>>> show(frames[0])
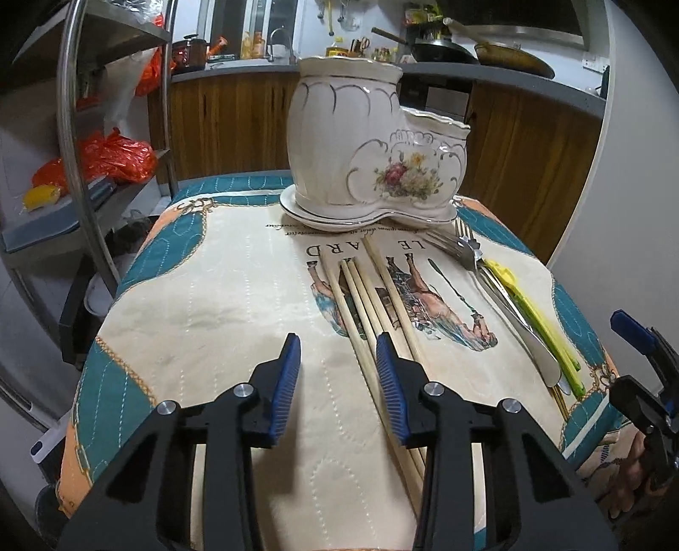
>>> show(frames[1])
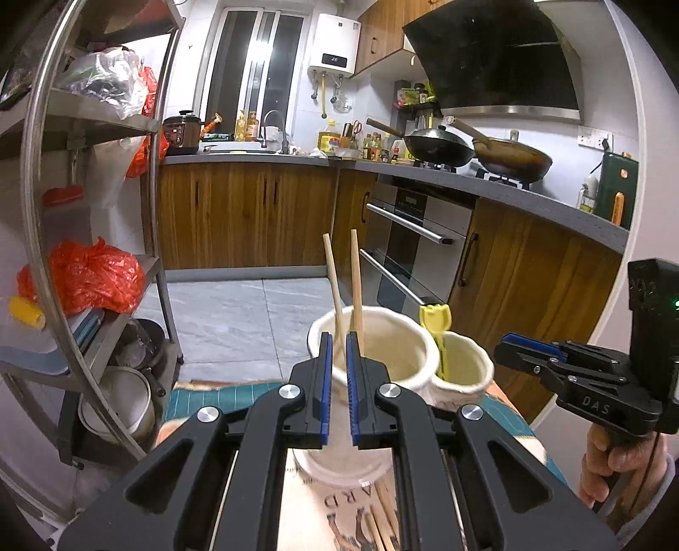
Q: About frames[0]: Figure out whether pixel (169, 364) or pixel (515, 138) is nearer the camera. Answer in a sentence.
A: It's pixel (169, 364).
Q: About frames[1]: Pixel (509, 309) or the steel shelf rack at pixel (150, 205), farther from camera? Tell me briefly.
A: Looks like the steel shelf rack at pixel (150, 205).
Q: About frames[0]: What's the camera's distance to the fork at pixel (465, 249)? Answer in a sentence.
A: It's 215 millimetres away.
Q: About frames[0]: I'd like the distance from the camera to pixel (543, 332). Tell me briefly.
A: Depth: 151 millimetres.
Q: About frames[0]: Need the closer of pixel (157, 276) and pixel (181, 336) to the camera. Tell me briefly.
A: Pixel (181, 336), by the look of it.
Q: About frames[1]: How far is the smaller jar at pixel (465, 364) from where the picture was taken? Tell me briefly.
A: Close to 220 millimetres.
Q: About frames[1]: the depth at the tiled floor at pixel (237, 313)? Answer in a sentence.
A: It's about 1288 millimetres away.
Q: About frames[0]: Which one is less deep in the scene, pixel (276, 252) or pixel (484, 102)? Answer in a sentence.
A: Pixel (276, 252) is nearer.
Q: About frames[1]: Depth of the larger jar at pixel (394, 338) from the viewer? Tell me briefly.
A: Maybe 188 millimetres.
